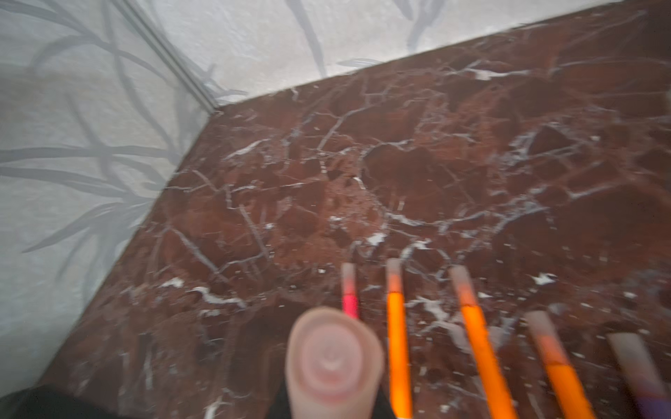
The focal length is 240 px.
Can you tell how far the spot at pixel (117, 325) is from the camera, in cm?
about 40 cm

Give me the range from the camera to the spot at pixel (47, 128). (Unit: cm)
about 46 cm

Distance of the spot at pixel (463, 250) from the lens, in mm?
about 247 mm

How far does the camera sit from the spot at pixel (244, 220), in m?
about 0.40 m

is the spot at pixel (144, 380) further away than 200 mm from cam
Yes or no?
yes

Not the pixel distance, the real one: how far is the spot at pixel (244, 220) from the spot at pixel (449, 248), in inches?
about 12 in

